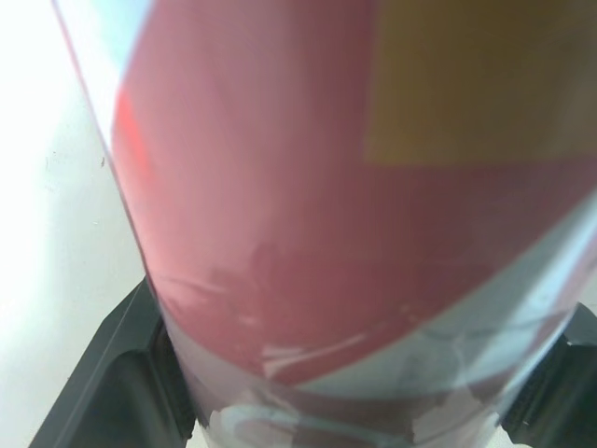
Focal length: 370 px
What's the range from the camera to point (x=283, y=221) (centimeters)?
=> It's about 4.7 cm away.
I'm checking: point (x=521, y=276) further than 7 cm from the camera? Answer yes or no.
=> no
Report the depth value at point (x=268, y=256). Measure in centimeters.
=> About 5.0 cm from the camera.
